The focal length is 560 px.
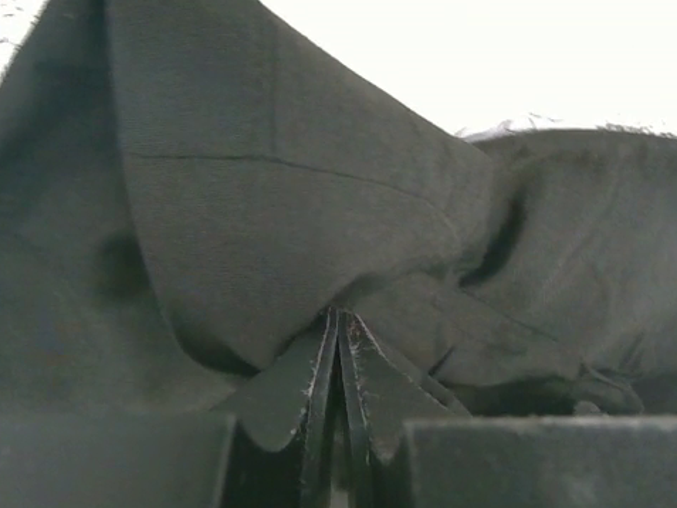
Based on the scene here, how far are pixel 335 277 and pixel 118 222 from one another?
0.063 metres

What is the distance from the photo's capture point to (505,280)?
0.636ft

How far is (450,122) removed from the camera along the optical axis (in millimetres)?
164

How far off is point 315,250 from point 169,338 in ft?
0.180

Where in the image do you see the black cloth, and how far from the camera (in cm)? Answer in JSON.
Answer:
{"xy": [254, 196], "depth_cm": 15.4}

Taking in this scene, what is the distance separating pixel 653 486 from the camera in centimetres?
3.1

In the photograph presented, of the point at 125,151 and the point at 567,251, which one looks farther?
the point at 567,251

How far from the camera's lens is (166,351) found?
0.175 metres

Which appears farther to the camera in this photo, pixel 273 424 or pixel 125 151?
pixel 125 151

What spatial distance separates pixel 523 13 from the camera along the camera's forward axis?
0.149 m

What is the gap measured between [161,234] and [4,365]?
0.068 m

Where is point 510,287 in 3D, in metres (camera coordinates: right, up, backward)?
(0.061, -0.012, -0.196)

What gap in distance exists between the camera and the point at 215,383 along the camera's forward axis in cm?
18.2

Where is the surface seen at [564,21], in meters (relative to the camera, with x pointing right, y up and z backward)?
(0.062, 0.064, -0.153)

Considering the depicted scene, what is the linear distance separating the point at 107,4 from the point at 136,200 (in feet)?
0.155

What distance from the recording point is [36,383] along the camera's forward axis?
17.1cm

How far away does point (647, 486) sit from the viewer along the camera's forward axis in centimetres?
3.1

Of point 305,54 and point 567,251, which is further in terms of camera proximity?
point 567,251
